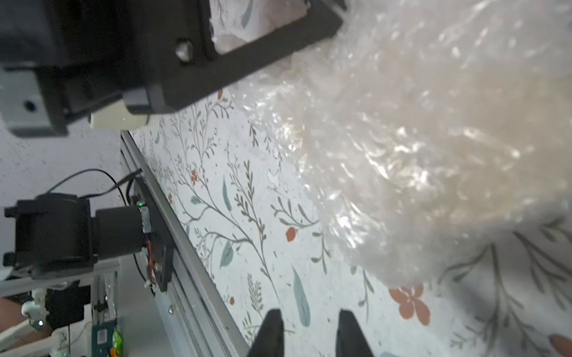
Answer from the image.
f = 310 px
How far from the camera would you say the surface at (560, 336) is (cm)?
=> about 8.1cm
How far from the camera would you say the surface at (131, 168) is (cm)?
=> about 60.9cm
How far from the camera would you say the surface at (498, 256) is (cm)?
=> about 9.1cm
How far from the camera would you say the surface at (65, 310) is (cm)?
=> about 122.8cm
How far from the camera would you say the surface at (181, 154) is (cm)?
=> about 35.3cm
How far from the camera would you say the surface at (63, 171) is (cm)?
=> about 67.4cm
